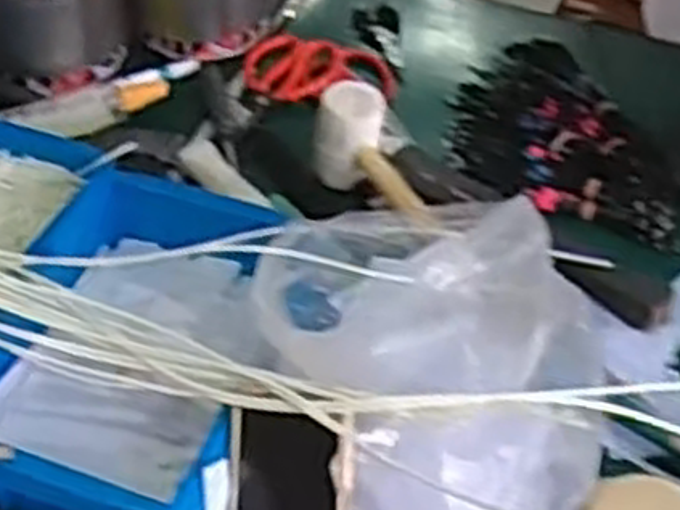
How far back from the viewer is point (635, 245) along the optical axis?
40.62 inches

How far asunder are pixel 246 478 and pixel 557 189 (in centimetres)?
44.8

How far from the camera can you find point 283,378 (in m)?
0.752

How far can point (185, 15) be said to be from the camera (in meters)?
1.191

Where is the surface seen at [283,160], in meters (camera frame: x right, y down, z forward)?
(-0.053, -0.089, 1.088)

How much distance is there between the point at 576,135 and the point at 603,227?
4.73 inches

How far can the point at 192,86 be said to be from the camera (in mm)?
1153

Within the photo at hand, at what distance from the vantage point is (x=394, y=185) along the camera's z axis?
3.334 feet

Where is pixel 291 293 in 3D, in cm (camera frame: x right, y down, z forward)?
(-3.5, 2.7, 83.4)

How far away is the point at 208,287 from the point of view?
36.83 inches

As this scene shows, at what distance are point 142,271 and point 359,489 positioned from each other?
0.313 m

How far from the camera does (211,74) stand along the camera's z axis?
46.08 inches

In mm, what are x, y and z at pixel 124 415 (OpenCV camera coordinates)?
(-156, 116, 843)

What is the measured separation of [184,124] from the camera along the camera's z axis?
1108mm

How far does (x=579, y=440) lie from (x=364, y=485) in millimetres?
133

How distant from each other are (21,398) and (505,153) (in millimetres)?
503

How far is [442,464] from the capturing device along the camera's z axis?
699 mm

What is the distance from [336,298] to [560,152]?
0.366 m
